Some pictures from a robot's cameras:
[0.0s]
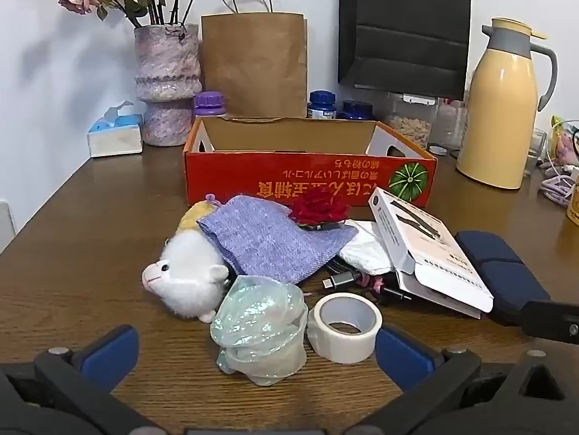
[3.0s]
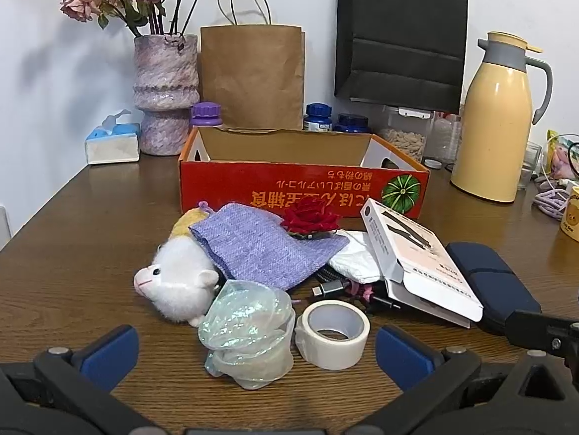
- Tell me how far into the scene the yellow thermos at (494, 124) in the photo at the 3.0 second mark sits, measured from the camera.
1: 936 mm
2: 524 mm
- 2
